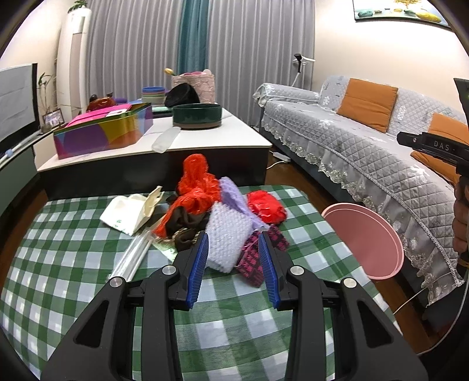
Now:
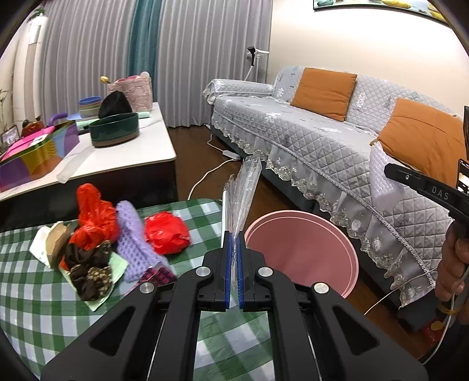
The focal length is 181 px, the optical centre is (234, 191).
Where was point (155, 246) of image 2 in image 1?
[263, 215]
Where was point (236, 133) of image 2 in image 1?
[288, 137]
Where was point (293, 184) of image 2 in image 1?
[343, 186]
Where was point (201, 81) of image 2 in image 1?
[250, 84]
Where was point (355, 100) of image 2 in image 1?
[396, 112]
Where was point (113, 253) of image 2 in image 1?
hidden
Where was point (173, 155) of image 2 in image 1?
[268, 143]
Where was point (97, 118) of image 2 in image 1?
[164, 106]
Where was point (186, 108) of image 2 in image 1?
[234, 109]
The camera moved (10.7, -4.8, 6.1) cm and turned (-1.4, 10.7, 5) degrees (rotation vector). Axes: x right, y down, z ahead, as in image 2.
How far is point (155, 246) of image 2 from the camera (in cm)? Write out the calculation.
Same point in image 1: (263, 215)
Lens distortion: too large to triangulate
Depth by eye ≈ 22.9 cm
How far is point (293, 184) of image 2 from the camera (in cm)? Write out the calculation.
Same point in image 1: (343, 186)
Lens distortion: too large to triangulate
Depth by eye ≈ 77.4 cm
